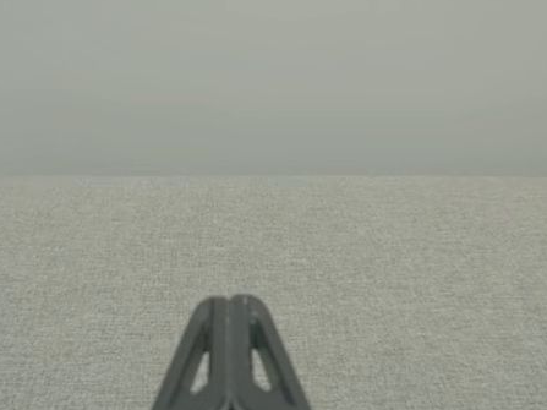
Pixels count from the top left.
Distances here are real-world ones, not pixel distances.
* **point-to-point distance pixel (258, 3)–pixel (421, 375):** 46 centimeters.
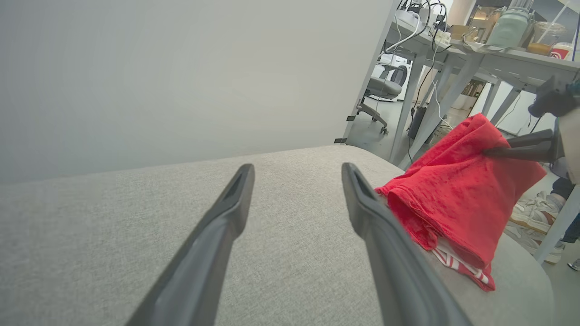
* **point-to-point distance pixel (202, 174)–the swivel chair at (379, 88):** 193 centimeters.
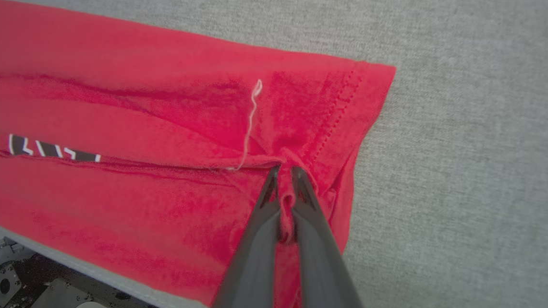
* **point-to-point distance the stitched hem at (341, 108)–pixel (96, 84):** 13 centimeters.
